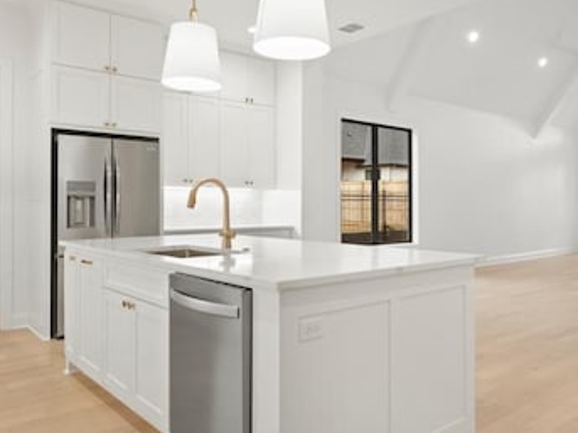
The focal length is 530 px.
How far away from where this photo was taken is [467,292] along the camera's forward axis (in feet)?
7.80

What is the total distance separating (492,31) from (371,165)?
2.48 meters

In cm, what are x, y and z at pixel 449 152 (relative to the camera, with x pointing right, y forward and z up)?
(254, 824, 102)

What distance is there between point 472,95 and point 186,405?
24.5 ft

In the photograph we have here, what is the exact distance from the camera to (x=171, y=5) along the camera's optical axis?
4.63 meters

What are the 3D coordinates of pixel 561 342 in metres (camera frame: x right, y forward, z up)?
(2.10, 4.02, -0.97)

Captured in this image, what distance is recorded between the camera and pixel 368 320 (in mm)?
1962

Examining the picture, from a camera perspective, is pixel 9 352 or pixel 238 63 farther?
pixel 238 63

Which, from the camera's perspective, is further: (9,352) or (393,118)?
(393,118)

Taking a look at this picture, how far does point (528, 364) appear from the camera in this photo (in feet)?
11.6

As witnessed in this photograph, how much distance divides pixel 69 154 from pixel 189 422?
3.00 meters

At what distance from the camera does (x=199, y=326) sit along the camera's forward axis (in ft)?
6.73

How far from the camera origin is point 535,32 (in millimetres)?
7538

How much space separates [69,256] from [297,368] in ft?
7.34

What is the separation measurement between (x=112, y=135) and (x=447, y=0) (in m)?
3.18

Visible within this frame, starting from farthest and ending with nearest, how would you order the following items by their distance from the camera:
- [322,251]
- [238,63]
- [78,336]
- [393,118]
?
1. [393,118]
2. [238,63]
3. [78,336]
4. [322,251]

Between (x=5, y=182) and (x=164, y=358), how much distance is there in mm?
3216

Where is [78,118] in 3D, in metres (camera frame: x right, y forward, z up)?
(-1.76, 4.47, 0.82)

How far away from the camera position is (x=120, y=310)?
9.07ft

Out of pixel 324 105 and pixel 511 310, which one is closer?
pixel 511 310

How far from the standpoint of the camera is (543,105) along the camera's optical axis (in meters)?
9.55

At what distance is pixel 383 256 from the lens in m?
2.29

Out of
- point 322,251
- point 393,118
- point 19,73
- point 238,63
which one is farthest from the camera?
point 393,118
